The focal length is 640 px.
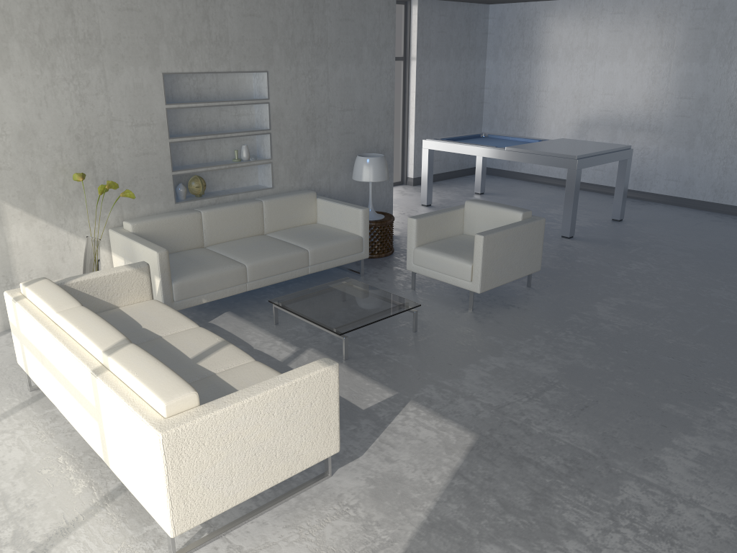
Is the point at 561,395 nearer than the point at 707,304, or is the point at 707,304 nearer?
the point at 561,395

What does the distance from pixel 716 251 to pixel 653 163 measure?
232 cm

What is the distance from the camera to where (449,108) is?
938cm

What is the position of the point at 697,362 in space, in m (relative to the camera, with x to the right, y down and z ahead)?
(2.05, 0.54, 3.98)

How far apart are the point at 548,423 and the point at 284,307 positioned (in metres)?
1.88

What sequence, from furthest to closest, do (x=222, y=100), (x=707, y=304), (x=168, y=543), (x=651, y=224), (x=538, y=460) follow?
(x=651, y=224) > (x=222, y=100) > (x=707, y=304) > (x=538, y=460) > (x=168, y=543)

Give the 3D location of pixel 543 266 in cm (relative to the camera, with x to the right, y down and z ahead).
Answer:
(158, -9, 576)

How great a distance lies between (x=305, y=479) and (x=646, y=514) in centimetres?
146

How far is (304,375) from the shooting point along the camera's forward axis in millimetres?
2562

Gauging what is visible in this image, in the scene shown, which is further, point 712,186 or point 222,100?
point 712,186

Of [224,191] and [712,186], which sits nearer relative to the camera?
[224,191]

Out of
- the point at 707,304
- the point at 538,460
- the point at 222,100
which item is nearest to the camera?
the point at 538,460

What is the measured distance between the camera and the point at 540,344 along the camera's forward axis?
4217 millimetres

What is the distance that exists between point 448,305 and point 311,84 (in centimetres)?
235

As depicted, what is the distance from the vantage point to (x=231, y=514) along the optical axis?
105 inches

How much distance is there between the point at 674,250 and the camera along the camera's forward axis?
20.5 feet

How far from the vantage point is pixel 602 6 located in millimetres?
8212

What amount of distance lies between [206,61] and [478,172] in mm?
4612

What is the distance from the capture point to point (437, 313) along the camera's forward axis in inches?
186

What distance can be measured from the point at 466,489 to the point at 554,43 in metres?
7.61

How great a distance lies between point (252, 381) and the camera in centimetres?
294

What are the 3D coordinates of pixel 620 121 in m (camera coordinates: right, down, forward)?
(3.31, -2.04, 8.38)

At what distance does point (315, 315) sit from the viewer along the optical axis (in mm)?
4177
